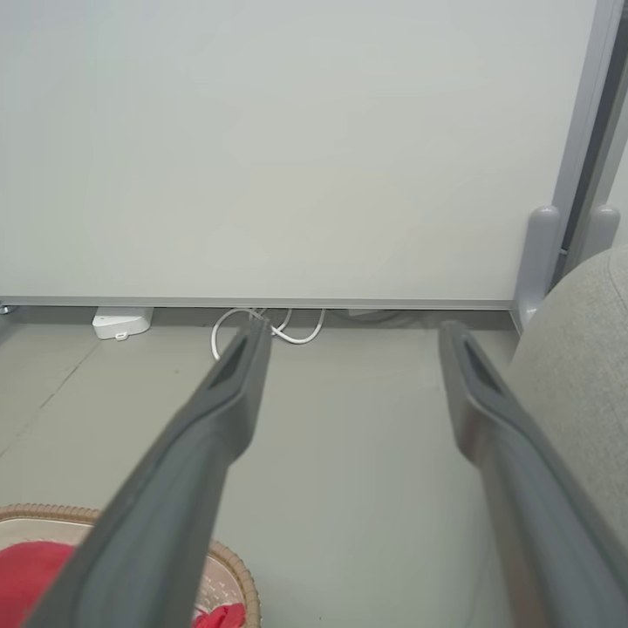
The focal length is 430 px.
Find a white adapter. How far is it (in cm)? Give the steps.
Position in the image: (119, 321)
Edges: (92, 323), (150, 323)
Span in the image = 150 - 92 = 58 px
True span: about 10.0 cm
Distance from the camera = focal length * true span / span in the image = 430 * 10.0 / 58 = 74.1 cm
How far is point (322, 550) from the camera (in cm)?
47.5
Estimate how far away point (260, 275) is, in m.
0.694
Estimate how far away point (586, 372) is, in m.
0.260
